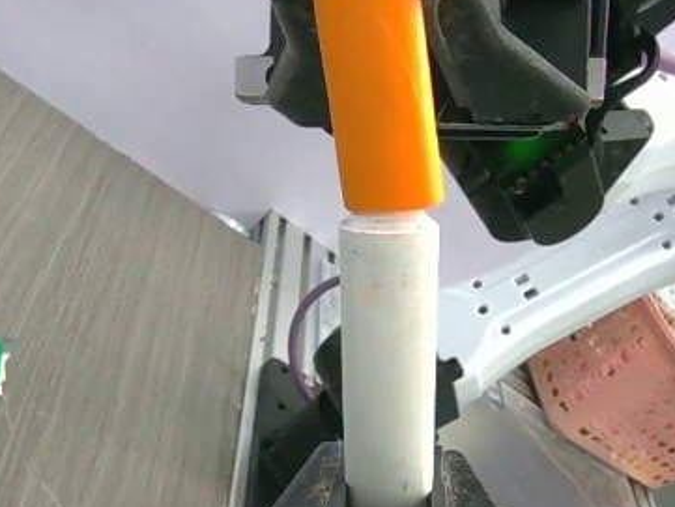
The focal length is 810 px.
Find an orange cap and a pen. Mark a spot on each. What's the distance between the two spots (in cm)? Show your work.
Orange cap: at (374, 77), depth ≈ 9.1 cm
Pen: at (387, 367), depth ≈ 10.4 cm
Gap in the image plane ≈ 3.3 cm
Depth gap = 10.4 - 9.1 = 1.3 cm
Straight-line distance = √(gap in the image plane² + depth gap²) = √(3.3² + 1.3²) = 3.5 cm
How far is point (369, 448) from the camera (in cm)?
11.2
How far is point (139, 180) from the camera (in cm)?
65.4
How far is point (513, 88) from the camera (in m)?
0.136
